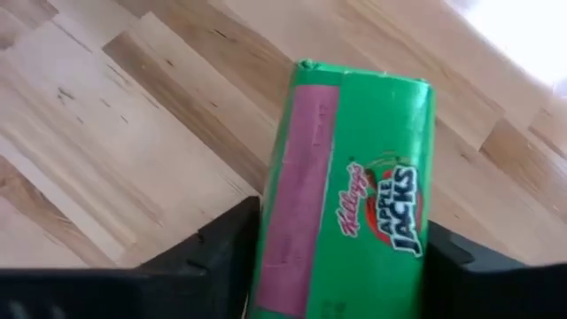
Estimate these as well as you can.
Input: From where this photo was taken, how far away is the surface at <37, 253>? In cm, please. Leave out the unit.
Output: 16.6
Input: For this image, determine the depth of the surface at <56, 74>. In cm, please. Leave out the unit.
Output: 19.0
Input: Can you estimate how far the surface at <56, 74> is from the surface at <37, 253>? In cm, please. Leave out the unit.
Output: 11.5
